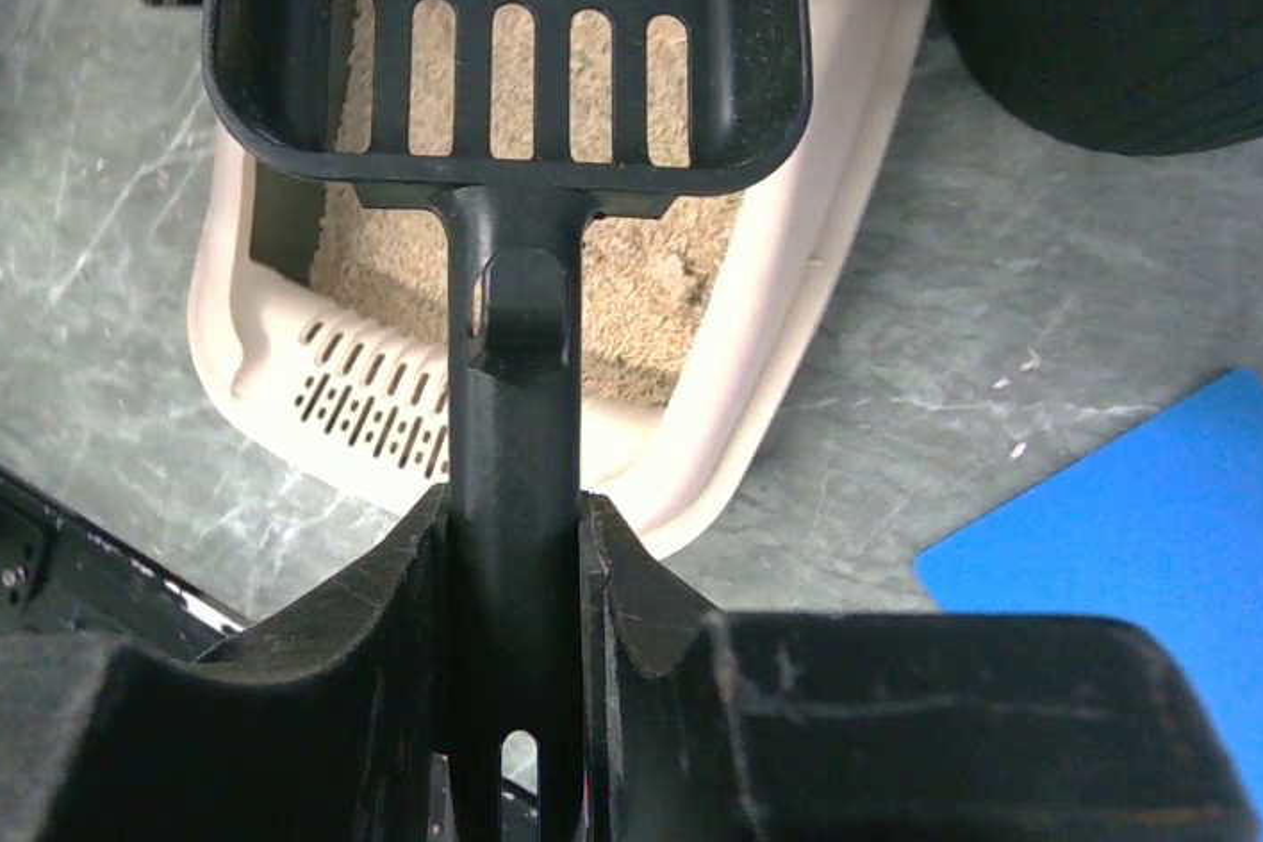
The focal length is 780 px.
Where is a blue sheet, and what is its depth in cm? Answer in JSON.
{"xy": [1149, 539], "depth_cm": 33.6}
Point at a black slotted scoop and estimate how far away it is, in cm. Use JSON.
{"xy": [518, 207], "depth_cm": 11.8}
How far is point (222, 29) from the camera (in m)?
0.12
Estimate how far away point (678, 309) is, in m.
0.37
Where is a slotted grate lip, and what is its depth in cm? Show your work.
Position in the image: (261, 22)
Edge pixels: (213, 99), (810, 99)
Size in pixels = 810 − 213 = 597 px
True size ≈ 9.1 cm
Distance from the camera = focal length × true size / size in pixels = 780 × 9.1 / 597 = 11.9 cm
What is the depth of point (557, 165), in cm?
11.8
